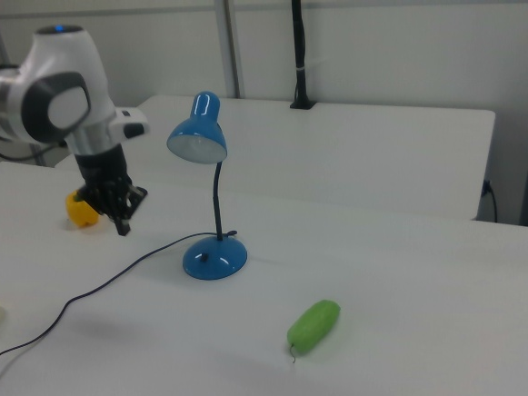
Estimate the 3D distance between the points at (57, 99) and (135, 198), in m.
0.23
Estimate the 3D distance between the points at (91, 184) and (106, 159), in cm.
8.3
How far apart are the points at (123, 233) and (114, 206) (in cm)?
6.4
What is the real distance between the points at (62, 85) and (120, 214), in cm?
27.0
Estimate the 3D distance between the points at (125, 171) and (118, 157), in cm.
3.1
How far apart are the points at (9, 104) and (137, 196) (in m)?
0.25
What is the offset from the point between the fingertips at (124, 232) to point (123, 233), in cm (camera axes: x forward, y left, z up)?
-1.3, 0.1, -0.3
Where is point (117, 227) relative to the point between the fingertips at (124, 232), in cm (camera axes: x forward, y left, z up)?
-1.8, 0.9, 0.8
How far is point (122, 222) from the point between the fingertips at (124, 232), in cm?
2.8
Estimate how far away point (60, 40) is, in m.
0.74
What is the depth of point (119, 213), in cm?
93.6
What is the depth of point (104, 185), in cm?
90.9
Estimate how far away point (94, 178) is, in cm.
87.1
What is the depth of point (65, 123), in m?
0.74
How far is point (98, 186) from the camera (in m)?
0.91
